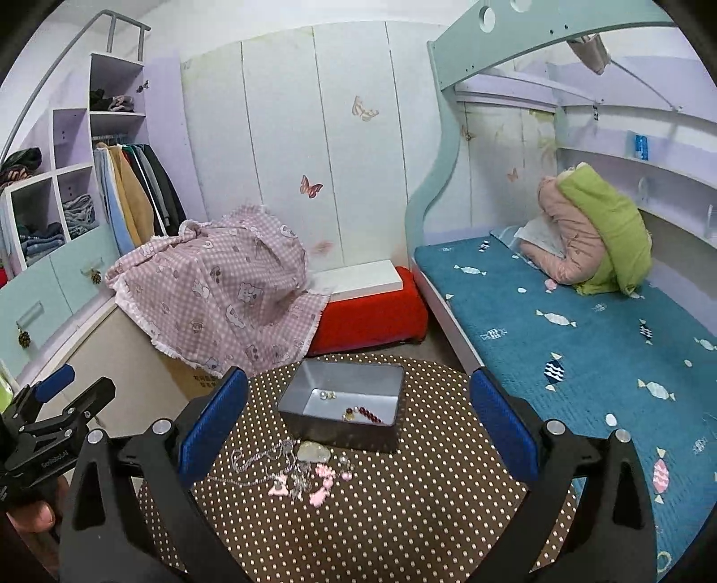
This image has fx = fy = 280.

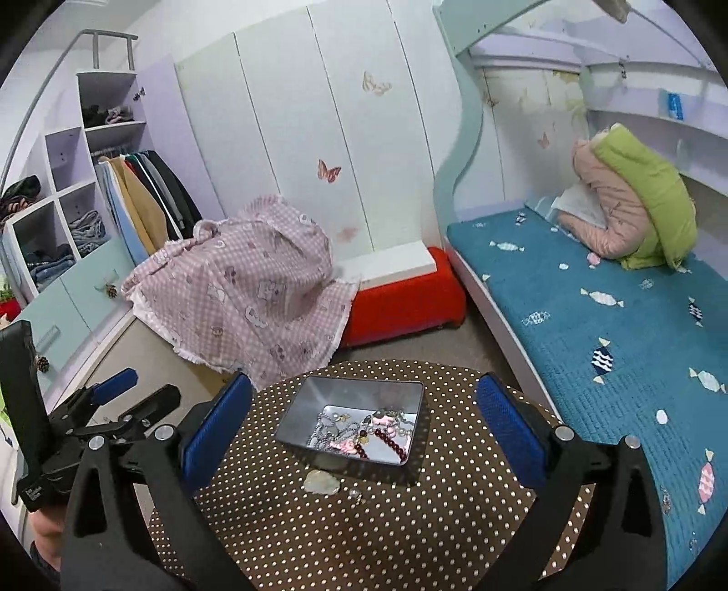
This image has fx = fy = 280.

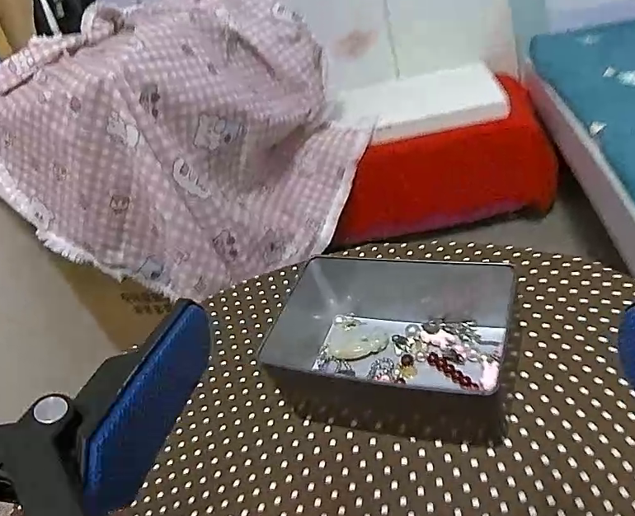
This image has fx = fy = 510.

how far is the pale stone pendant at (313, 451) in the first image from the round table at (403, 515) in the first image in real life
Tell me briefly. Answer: 13.7 cm
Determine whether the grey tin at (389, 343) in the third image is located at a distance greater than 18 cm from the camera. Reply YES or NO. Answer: YES
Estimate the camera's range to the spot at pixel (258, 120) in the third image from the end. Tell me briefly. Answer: Somewhere near 119.0 cm.
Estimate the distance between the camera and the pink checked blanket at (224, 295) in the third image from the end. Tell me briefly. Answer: Roughly 84.0 cm from the viewpoint.
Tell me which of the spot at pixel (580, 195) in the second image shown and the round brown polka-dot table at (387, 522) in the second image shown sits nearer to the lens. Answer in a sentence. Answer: The round brown polka-dot table at (387, 522) in the second image shown is closer.
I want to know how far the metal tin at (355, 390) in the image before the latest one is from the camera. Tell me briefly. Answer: Depth: 31.4 cm.
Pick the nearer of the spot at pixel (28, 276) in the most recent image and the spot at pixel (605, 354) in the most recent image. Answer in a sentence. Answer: The spot at pixel (605, 354) in the most recent image is closest.
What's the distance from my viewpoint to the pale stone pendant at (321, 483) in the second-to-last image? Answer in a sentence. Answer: The depth is 25.7 cm.
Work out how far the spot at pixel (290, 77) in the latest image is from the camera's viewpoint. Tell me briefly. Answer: 117.3 cm from the camera.
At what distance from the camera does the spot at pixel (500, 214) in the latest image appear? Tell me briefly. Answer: About 144.9 cm.
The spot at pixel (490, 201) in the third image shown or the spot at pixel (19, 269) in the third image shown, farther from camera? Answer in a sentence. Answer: The spot at pixel (490, 201) in the third image shown is more distant.
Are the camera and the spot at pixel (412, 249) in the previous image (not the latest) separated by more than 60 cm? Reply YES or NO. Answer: YES
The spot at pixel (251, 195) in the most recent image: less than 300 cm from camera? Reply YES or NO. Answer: YES
